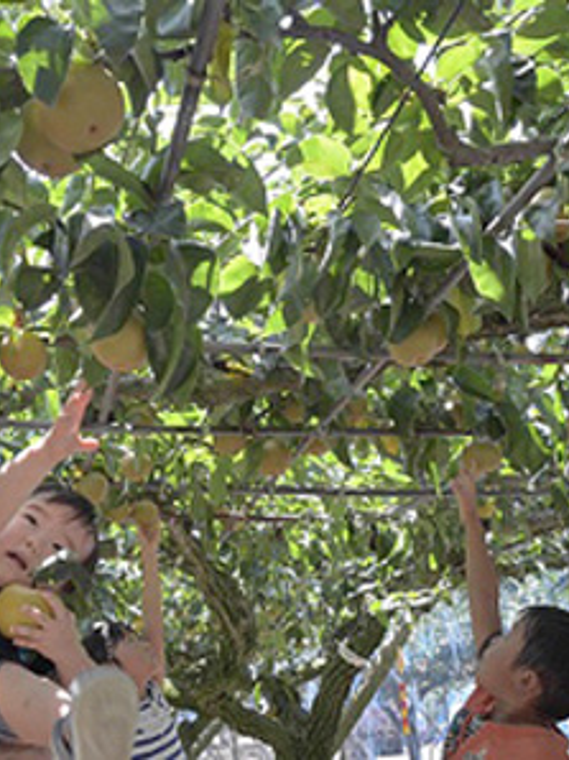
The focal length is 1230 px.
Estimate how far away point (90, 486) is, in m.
3.646
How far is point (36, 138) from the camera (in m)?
1.245
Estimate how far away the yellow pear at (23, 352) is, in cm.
219.5
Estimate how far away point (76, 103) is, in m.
1.183
